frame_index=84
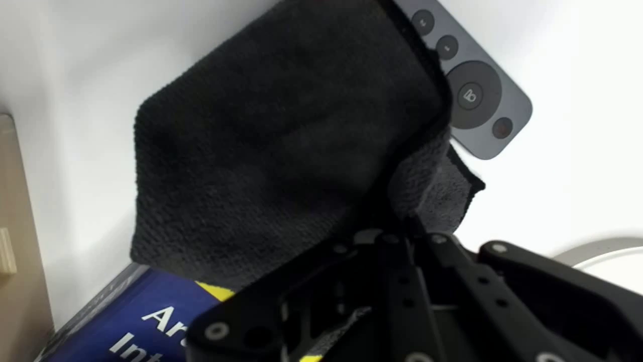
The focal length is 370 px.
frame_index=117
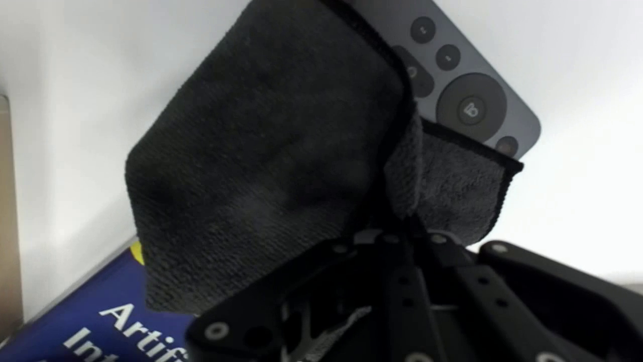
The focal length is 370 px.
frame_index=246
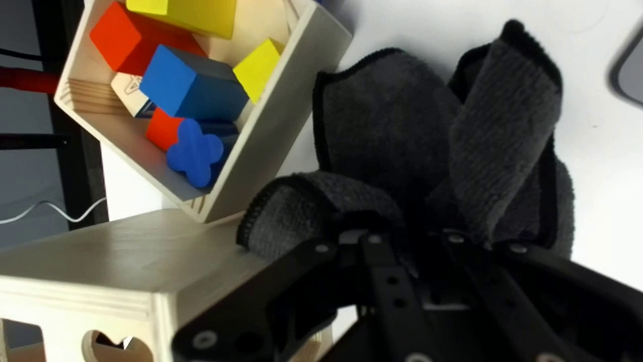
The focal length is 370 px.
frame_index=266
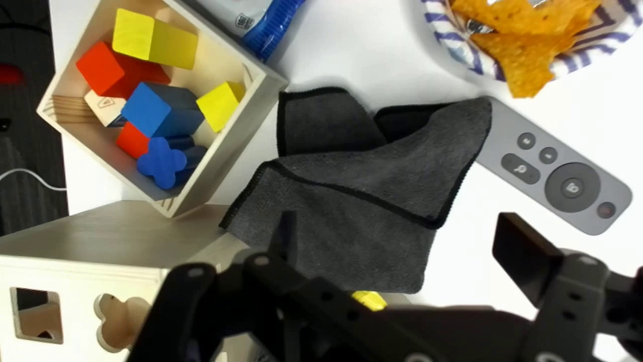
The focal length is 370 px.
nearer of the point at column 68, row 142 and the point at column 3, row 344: the point at column 3, row 344
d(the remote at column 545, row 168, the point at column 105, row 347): 12.9 inches
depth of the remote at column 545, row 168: 11.1 inches
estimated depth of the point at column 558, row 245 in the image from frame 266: 11.6 inches
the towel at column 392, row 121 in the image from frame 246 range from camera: 7.8 inches
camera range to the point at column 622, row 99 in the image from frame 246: 7.2 inches
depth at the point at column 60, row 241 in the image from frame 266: 9.6 inches
